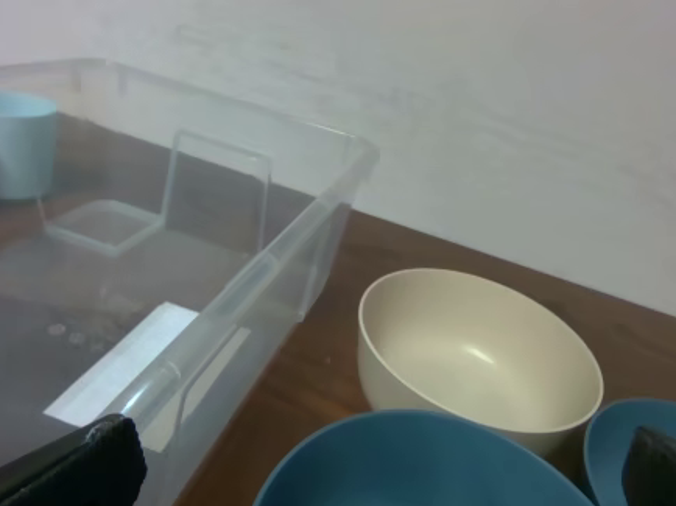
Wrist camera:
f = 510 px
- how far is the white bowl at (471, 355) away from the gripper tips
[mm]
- Approx. 331 mm.
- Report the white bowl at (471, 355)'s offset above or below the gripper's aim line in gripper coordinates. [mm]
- 159 mm down.
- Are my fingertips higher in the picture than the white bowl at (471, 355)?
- No.
